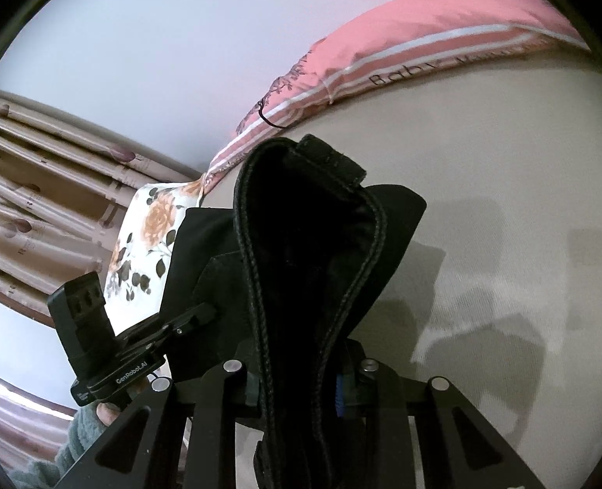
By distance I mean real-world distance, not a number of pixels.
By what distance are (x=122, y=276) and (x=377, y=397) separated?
891 mm

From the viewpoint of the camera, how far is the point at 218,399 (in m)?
0.057

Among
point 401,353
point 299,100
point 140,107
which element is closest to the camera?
point 401,353

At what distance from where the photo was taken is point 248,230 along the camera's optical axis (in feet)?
0.245

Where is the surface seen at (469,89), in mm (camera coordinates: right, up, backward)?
(160, 151, -151)

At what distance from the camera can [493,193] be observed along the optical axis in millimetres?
123

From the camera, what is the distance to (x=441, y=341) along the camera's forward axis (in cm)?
12.1

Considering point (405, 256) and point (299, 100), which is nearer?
point (405, 256)

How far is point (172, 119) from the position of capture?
0.700 meters

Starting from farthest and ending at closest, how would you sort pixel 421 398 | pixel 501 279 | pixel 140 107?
pixel 140 107, pixel 501 279, pixel 421 398

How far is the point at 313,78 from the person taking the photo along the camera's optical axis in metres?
0.265

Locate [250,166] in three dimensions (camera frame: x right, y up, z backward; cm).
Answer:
(-1.6, 2.6, -7.6)

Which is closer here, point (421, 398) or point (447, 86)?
point (421, 398)

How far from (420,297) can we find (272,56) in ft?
1.723

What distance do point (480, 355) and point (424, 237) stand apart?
3.52 inches

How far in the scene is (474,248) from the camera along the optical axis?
12.5 centimetres

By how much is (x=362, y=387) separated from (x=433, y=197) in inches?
5.75

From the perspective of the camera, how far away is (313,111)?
1.097 feet

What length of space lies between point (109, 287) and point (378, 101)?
0.974 meters

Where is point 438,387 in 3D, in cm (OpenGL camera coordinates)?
(4.6, -4.6, -5.9)

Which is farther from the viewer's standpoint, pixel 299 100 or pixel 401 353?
pixel 299 100

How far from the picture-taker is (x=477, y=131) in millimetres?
141

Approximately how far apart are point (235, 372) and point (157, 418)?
0.032 metres
